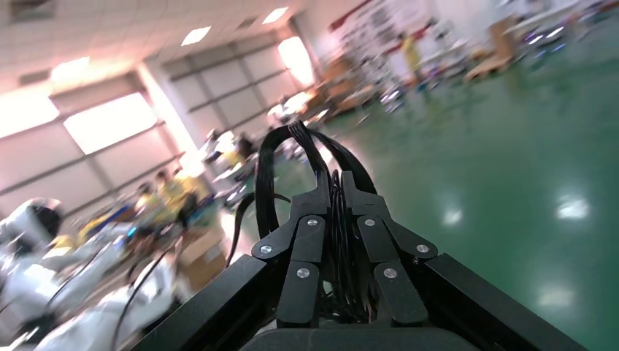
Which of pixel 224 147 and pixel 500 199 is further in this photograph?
pixel 224 147

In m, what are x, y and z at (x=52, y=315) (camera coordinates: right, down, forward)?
(-1.229, 0.647, 1.493)

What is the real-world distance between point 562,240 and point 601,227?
213mm

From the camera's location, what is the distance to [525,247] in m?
1.98

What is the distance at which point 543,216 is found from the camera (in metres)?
2.14

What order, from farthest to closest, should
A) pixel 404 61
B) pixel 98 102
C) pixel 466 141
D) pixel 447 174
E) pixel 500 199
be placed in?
pixel 404 61, pixel 98 102, pixel 466 141, pixel 447 174, pixel 500 199

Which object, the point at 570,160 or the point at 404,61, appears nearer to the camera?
the point at 570,160

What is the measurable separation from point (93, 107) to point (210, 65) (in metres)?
2.54

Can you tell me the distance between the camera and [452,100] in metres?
5.72

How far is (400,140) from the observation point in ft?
16.72

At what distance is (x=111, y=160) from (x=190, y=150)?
1401 mm

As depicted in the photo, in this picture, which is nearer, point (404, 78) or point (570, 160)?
point (570, 160)

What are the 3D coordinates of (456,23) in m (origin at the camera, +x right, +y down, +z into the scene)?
(3.119, -3.350, 6.806)

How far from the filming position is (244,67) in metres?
7.66

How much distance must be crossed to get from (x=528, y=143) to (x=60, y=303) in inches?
150.28

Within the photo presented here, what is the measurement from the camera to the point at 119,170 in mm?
5881

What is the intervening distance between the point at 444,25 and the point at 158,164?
6729 millimetres

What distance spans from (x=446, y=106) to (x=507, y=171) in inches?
119.46

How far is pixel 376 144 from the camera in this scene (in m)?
5.47

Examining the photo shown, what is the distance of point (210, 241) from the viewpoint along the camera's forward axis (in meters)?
1.83

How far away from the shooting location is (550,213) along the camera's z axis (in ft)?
7.02

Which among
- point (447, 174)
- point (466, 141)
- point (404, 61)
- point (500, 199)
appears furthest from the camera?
point (404, 61)

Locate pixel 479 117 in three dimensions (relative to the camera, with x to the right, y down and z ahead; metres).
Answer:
(2.299, -0.841, 4.349)
